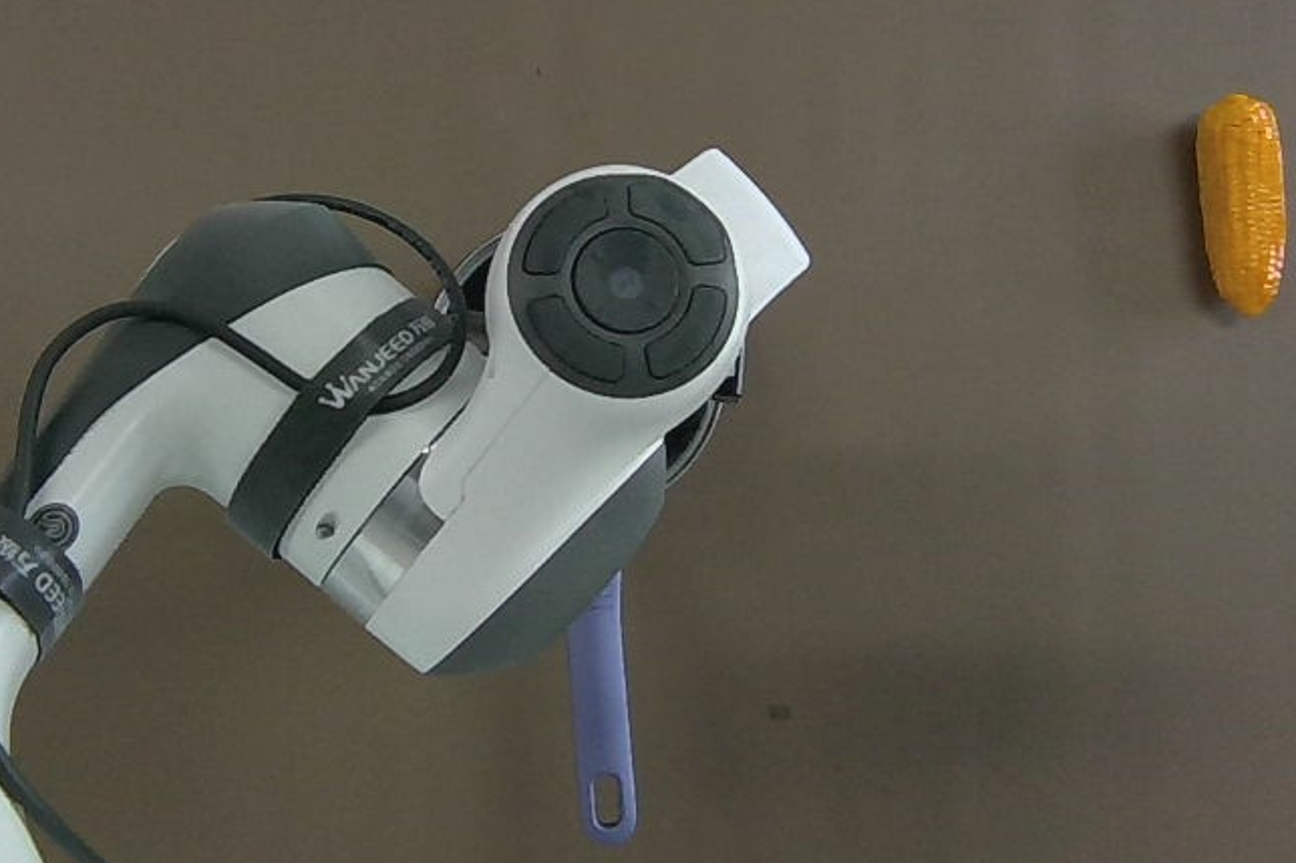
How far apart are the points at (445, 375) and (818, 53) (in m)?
0.544
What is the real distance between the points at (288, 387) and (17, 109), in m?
0.554
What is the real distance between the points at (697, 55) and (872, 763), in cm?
46.2
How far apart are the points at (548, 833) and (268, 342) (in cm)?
51.4
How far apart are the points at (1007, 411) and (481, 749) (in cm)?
39.4
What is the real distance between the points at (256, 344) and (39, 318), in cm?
50.3
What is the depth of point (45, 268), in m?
0.886
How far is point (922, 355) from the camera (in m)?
0.884
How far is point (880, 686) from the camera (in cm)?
85.3
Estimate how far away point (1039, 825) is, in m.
0.844
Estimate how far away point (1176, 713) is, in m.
0.855
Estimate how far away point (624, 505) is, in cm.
44.7
